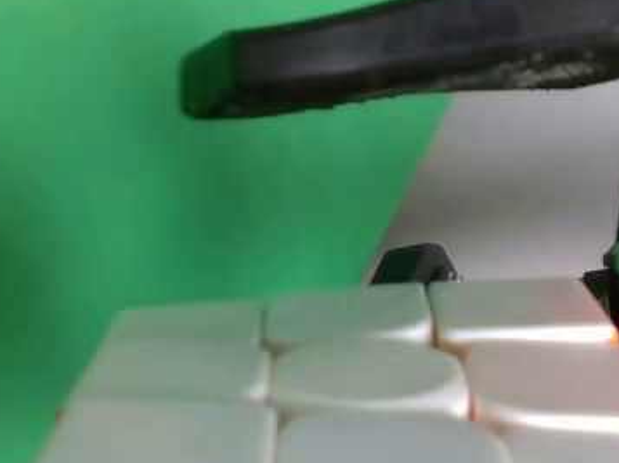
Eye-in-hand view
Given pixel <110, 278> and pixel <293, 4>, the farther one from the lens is pixel <293, 4>.
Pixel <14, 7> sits 37.1 cm from the camera.
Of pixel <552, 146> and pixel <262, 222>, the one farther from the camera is pixel <552, 146>.
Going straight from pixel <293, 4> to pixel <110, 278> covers 17.0 cm.
